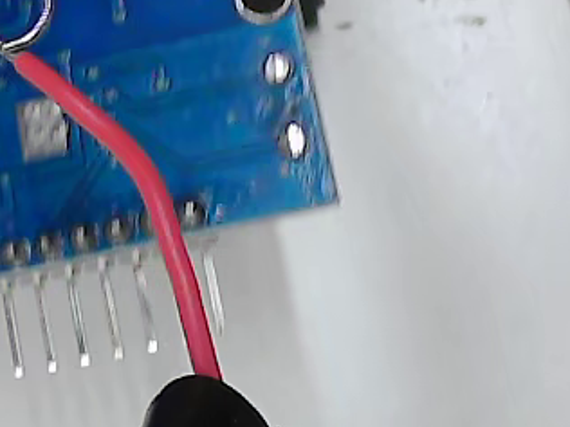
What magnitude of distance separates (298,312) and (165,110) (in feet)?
0.269

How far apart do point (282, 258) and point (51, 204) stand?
0.082 m

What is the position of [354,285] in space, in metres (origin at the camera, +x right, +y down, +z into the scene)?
(0.014, 0.014, 0.248)

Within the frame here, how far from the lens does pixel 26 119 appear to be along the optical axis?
17.8 cm

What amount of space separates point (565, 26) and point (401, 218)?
53 mm

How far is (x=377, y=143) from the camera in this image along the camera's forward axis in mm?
253

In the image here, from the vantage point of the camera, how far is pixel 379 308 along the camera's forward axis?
246 millimetres

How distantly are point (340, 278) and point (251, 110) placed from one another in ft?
0.262

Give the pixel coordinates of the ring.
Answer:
[18, 13]

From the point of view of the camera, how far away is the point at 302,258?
250 millimetres

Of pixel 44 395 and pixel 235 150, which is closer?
pixel 235 150

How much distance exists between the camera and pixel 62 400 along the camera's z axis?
249 mm

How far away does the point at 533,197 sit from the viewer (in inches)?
9.75

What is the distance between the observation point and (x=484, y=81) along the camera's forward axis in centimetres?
25.3

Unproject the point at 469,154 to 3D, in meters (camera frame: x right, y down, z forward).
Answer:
(0.037, -0.012, 0.250)

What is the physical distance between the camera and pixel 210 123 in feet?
0.575

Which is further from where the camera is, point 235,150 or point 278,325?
point 278,325
